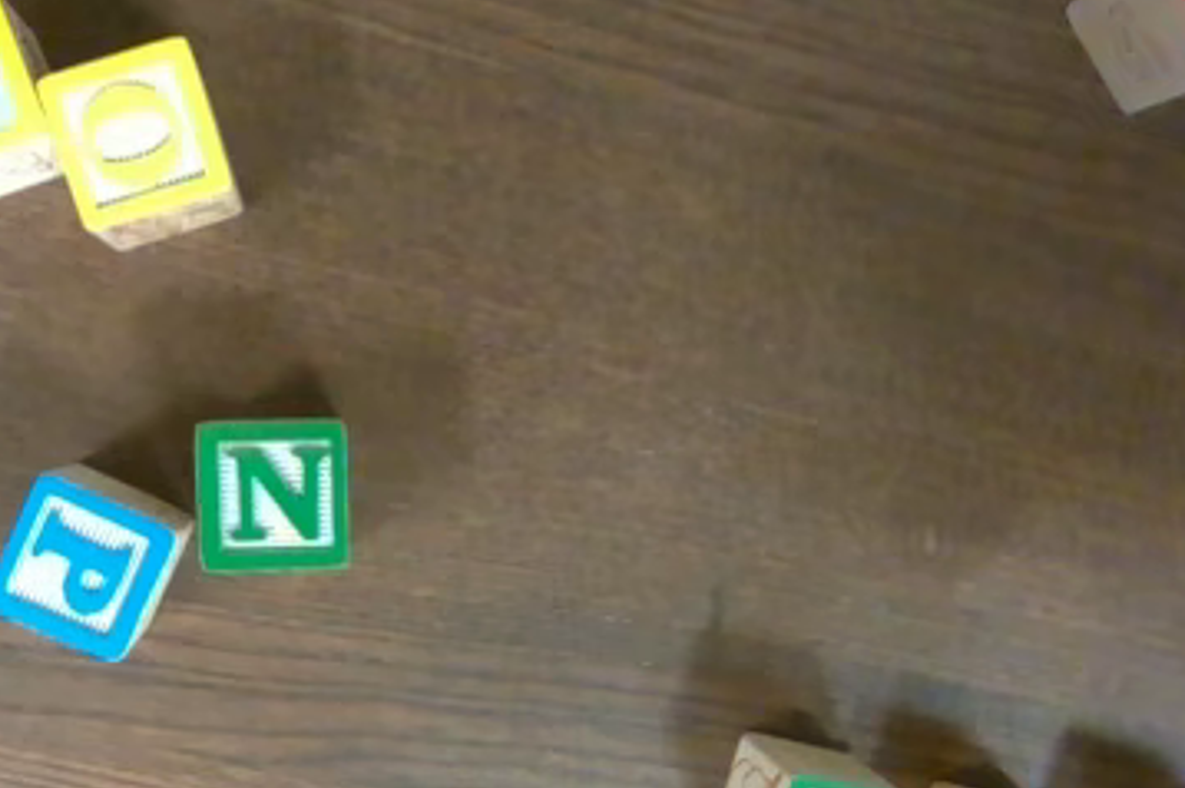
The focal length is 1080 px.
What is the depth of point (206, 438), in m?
0.215
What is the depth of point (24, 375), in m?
0.239
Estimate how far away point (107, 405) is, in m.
0.242
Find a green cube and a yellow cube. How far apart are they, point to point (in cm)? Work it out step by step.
Green cube: pixel (273, 465), depth: about 21.6 cm
Yellow cube: pixel (140, 150), depth: about 20.7 cm
Offset across the image: about 6.5 cm
Depth offset = 21.6 - 20.7 = 0.9 cm
Straight-line distance = sqrt(offset across the image^2 + depth offset^2) = sqrt(6.5^2 + 0.9^2) = 6.6 cm
